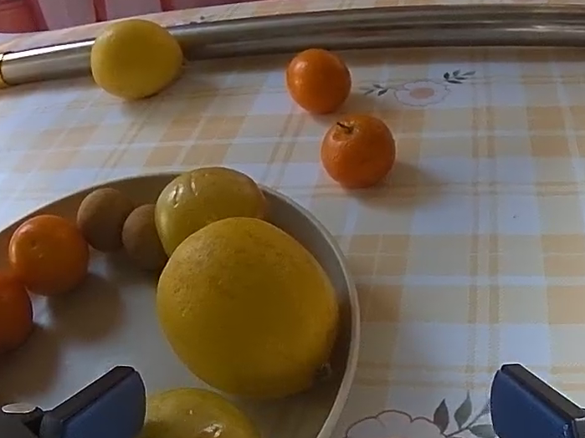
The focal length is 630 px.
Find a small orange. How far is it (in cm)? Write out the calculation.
Pixel: (358, 150)
Edge pixels: (320, 151), (395, 151)
Size in pixels = 395 - 320 = 75 px
True size: about 3.5 cm
Distance = focal length * true size / size in pixels = 630 * 3.5 / 75 = 29.4 cm
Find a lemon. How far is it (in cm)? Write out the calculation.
Pixel: (247, 305)
Edge pixels: (167, 263), (329, 354)
Size in pixels = sqrt((329 - 167)^2 + (354 - 263)^2) = 186 px
True size: about 5.9 cm
Distance = focal length * true size / size in pixels = 630 * 5.9 / 186 = 20.0 cm
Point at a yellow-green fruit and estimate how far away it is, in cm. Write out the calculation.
Pixel: (205, 196)
Edge pixels: (157, 221), (254, 182)
Size in pixels = sqrt((254 - 157)^2 + (221 - 182)^2) = 105 px
True size: about 4.1 cm
Distance = focal length * true size / size in pixels = 630 * 4.1 / 105 = 24.6 cm
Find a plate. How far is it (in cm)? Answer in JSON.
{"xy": [98, 328], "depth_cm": 24.7}
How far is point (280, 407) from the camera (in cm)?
20.3
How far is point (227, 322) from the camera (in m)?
0.184
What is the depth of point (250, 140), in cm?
34.9
